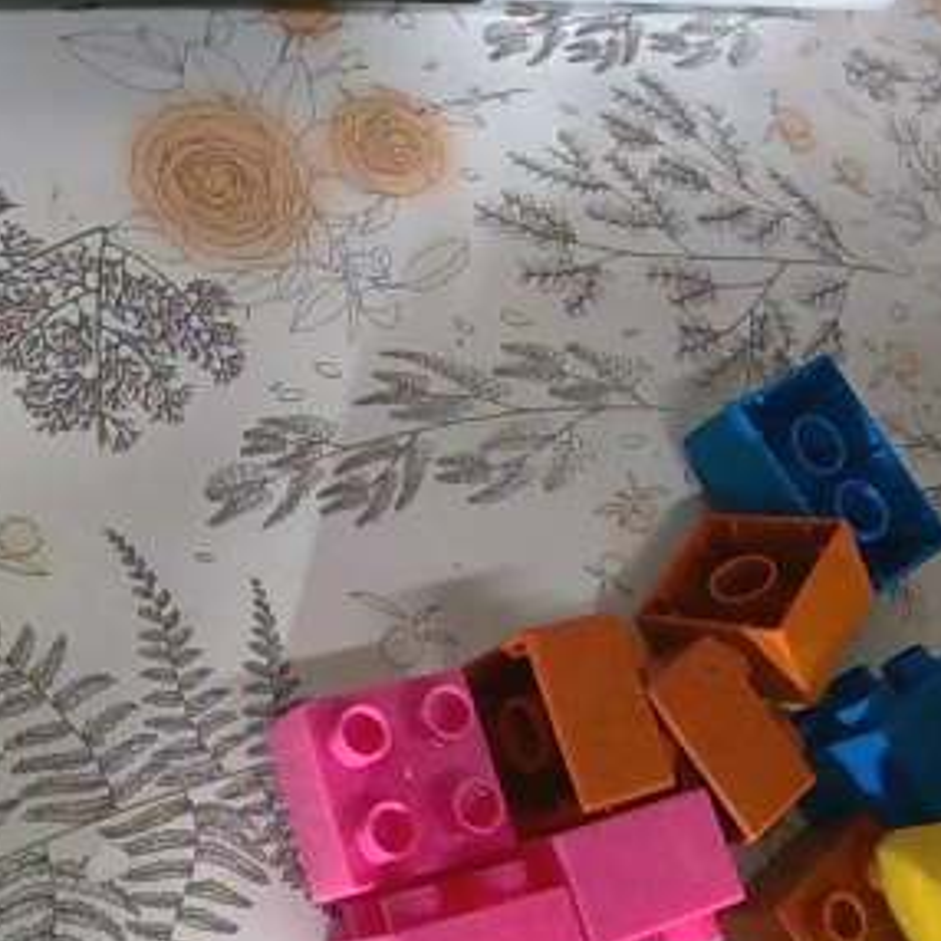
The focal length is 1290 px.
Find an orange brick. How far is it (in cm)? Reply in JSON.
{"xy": [768, 584], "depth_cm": 24.0}
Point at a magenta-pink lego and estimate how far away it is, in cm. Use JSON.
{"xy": [389, 781], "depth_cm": 21.1}
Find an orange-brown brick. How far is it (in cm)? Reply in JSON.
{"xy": [811, 929], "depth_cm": 22.7}
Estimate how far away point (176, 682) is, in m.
0.226
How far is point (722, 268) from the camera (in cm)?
30.6
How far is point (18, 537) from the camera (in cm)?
22.6
